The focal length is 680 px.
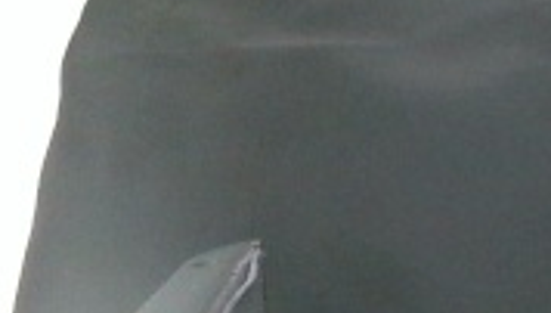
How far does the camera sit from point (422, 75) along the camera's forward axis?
189mm

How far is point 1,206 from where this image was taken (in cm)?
19.9

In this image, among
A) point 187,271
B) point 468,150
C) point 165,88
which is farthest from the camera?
point 165,88

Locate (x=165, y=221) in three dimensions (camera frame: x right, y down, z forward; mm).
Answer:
(-28, 18, 188)

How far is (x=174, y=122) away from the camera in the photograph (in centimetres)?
20.4

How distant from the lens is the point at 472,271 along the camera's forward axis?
0.501ft

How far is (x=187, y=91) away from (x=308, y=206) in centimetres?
5.5

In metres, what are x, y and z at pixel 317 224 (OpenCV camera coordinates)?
(0.011, 0.017, 0.174)

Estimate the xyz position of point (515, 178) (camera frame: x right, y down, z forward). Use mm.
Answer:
(61, 5, 164)

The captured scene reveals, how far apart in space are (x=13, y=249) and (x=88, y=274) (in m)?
0.021

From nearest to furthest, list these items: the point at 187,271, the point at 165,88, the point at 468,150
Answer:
1. the point at 187,271
2. the point at 468,150
3. the point at 165,88

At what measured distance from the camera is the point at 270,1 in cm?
23.1

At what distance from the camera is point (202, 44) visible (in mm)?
221

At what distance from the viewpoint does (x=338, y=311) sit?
0.519 feet

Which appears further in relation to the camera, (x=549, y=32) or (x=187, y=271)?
(x=549, y=32)

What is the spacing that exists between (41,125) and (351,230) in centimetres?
9.9

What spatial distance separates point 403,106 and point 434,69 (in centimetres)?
1.6

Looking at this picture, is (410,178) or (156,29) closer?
(410,178)

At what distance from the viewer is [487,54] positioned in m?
0.188

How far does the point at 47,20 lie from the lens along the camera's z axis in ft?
0.810

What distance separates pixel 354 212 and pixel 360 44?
0.056 metres

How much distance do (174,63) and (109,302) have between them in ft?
0.255
